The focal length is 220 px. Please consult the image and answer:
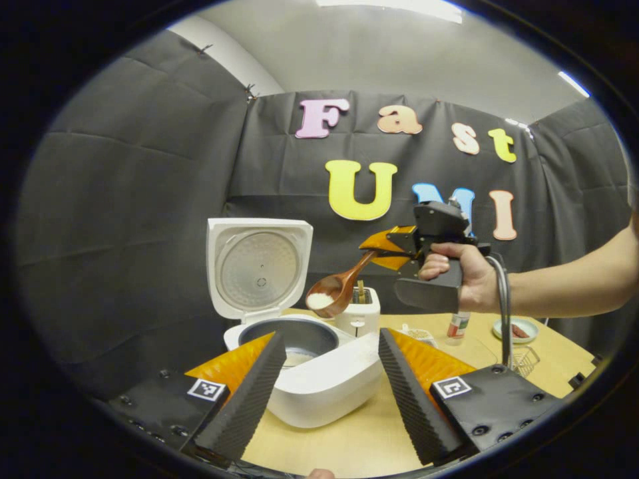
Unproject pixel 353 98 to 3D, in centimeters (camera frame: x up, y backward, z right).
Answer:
(99.6, -103.2, 19.3)

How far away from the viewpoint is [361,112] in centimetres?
102.5

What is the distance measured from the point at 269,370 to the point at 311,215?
960 mm

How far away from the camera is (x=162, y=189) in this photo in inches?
27.56

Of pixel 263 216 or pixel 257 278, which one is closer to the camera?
pixel 257 278

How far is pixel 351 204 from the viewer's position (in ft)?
3.312

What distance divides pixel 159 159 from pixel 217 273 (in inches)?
28.02

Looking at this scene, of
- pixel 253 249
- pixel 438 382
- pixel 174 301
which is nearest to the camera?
pixel 438 382

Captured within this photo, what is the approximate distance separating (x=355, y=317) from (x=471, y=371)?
1.815ft

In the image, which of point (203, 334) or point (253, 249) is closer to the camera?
point (253, 249)

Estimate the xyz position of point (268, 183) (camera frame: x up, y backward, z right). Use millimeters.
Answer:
(338, -1066, -271)

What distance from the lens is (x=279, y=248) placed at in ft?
1.621

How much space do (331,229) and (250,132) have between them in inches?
33.14

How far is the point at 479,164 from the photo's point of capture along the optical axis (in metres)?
0.902

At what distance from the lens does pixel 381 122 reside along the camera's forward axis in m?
1.000

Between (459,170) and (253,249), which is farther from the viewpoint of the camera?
(459,170)

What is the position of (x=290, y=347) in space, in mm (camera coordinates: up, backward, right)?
(-353, -535, -87)

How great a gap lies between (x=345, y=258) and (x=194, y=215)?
0.768 metres

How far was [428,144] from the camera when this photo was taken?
0.940 m

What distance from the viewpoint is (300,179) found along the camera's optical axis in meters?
1.049

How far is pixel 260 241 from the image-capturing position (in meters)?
0.454

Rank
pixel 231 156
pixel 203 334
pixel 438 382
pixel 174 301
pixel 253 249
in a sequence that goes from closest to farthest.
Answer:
pixel 438 382 → pixel 253 249 → pixel 174 301 → pixel 203 334 → pixel 231 156

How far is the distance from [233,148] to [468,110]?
1.549 m
